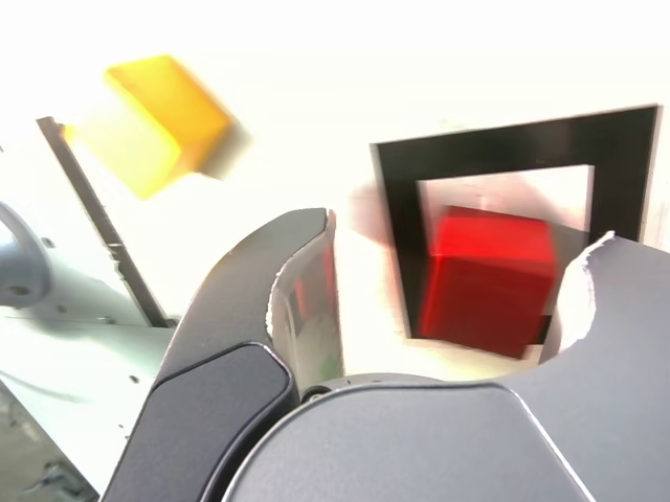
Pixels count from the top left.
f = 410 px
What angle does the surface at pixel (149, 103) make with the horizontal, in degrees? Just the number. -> 89
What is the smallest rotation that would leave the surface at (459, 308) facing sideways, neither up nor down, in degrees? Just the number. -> 86
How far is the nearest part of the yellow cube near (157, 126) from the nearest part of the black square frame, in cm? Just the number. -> 6.5
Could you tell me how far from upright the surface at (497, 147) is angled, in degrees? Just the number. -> 89
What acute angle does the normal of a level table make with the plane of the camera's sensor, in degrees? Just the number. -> 53
